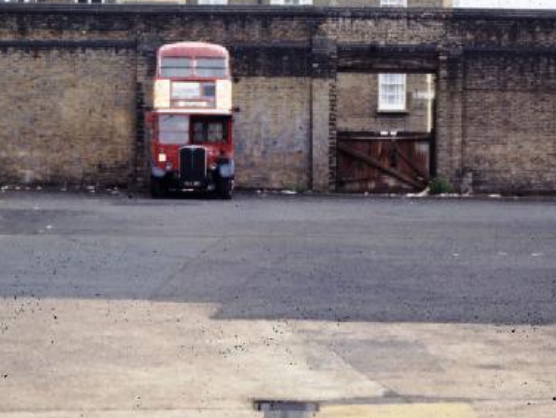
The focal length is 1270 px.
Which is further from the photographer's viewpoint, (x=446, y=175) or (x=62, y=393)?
(x=446, y=175)

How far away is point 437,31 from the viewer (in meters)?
37.6

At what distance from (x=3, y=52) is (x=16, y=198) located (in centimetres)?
677

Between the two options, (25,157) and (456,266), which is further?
(25,157)

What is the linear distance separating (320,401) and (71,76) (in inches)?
1182

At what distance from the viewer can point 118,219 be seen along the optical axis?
24.8 meters

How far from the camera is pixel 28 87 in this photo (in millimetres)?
37059

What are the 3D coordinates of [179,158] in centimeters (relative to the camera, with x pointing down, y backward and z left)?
(-133, -3363, 263)

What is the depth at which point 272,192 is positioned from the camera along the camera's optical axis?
122 ft

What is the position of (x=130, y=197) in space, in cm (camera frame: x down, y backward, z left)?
(-32, -3412, 398)

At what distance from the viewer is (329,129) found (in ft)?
123

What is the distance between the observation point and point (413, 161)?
38962 mm

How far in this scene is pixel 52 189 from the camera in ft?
121

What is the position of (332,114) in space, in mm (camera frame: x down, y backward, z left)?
(-2797, -37620, -1611)

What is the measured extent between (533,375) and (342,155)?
29310mm

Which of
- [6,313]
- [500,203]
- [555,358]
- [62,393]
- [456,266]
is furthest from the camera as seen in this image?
[500,203]

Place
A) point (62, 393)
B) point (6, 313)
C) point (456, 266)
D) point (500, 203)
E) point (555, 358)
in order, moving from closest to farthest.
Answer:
point (62, 393) → point (555, 358) → point (6, 313) → point (456, 266) → point (500, 203)

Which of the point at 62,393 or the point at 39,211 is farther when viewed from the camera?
the point at 39,211

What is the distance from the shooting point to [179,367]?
934cm

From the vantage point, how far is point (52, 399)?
8008mm

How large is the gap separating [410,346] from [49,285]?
511 cm

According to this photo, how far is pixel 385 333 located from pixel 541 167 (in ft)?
92.1

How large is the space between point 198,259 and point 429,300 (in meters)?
4.71
